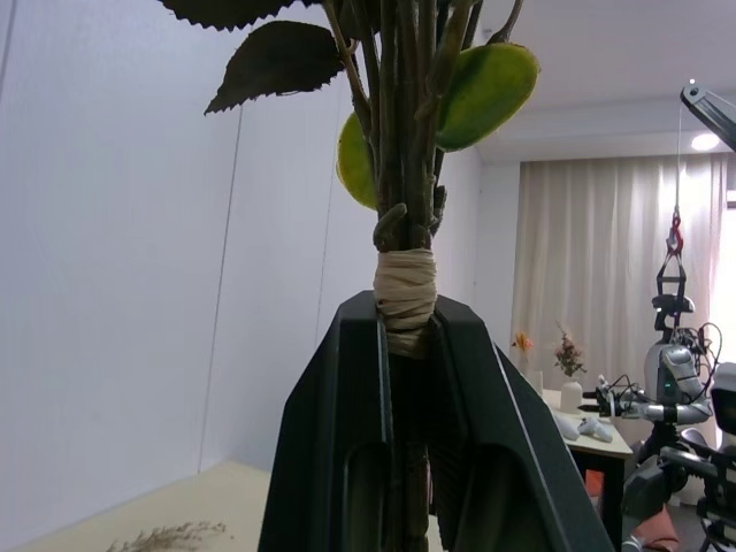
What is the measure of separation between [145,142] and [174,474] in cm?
53.9

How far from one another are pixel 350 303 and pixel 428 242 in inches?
0.74

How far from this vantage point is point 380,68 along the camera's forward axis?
0.290ft

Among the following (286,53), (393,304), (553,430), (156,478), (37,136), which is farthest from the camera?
(156,478)

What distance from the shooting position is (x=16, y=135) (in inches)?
20.08

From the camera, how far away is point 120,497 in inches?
25.93

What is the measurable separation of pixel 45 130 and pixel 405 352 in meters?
0.629

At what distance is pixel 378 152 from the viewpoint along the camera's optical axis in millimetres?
87

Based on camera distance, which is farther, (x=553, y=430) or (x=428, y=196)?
(x=428, y=196)

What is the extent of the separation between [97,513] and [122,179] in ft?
1.532

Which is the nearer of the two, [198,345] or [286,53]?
[286,53]

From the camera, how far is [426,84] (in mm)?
85

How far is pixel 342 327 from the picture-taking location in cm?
7.3

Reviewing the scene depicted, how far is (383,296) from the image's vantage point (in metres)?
0.084

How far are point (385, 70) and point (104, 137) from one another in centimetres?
64.0

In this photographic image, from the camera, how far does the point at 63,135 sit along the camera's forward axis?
21.82 inches

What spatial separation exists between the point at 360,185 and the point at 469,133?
25mm

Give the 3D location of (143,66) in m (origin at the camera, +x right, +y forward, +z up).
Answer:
(-0.318, 0.638, 0.303)

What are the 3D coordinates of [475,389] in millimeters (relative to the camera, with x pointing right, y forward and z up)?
(15, 64, -16)

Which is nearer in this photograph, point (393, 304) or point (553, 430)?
point (553, 430)

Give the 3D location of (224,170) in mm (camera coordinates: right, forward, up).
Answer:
(-250, 797, 190)

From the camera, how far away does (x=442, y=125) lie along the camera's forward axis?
8.7 cm

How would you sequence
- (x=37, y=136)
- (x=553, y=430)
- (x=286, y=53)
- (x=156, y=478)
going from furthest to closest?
(x=156, y=478)
(x=37, y=136)
(x=286, y=53)
(x=553, y=430)
